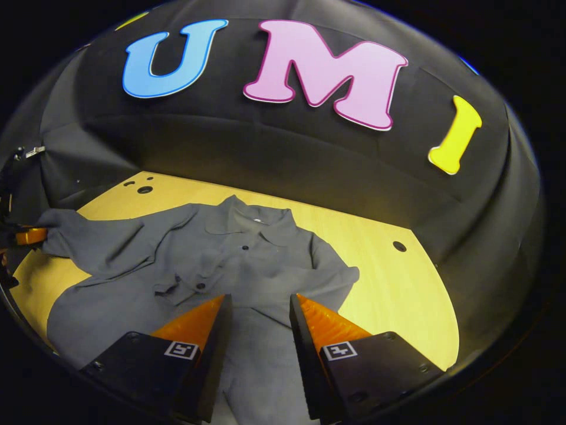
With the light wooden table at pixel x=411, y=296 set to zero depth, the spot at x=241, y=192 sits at 245 millimeters.
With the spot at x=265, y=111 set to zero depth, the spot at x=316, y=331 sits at -303 millimeters.
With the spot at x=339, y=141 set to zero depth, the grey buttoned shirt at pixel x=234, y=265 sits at -114 millimeters.
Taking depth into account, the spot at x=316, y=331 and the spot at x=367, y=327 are 280 millimeters apart.
